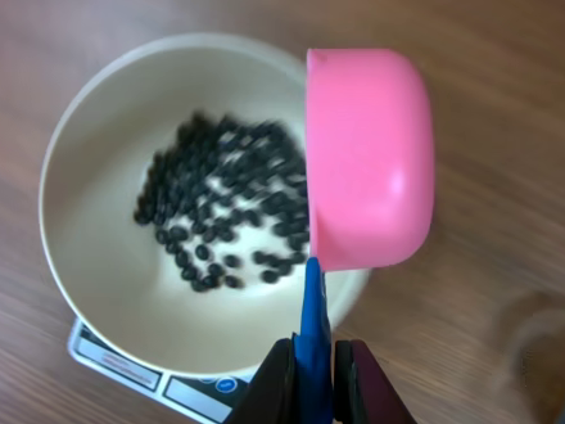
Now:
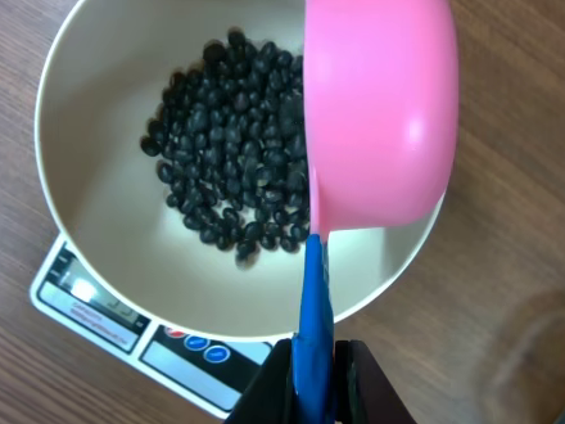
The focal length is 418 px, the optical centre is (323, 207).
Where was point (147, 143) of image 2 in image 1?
[138, 215]
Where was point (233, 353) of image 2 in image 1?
[239, 382]
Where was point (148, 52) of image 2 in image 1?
[127, 143]
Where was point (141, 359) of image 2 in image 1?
[164, 394]
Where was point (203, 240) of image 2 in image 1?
[195, 290]
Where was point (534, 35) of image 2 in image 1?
[476, 57]
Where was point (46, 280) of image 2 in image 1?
[81, 337]
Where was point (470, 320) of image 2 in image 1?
[456, 330]
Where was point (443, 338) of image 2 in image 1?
[433, 349]
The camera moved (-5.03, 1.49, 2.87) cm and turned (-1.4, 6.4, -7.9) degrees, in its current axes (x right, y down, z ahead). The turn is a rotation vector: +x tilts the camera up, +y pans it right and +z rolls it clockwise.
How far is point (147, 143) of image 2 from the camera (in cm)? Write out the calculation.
Same point in image 1: (138, 215)
Lens distortion: small
With the camera's turn undone = (138, 215) rotated by (1.4, -6.4, 7.9) degrees = (80, 175)
Shift in x = 80 − 147 = -67 px
Pixels from centre = 80 − 323 = -243 px
Depth = (focal length × move right − pixels from centre × move ahead) / shift = (418 × (-5.03) − (-243) × 2.87) / (-67) = (-2102.54 − (-697.41)) / (-67) = -1405.13 / (-67) = 21.0 cm
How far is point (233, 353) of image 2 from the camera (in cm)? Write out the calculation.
Same point in image 1: (239, 382)
Lens distortion: small
With the camera's turn undone = (239, 382) rotated by (1.4, -6.4, 7.9) degrees = (167, 359)
Shift in x = 167 − 233 = -66 px
Pixels from centre = 167 − 323 = -156 px
Depth = (focal length × move right − pixels from centre × move ahead) / shift = (418 × (-5.03) − (-156) × 2.87) / (-66) = (-2102.54 − (-447.72)) / (-66) = -1654.82 / (-66) = 25.1 cm
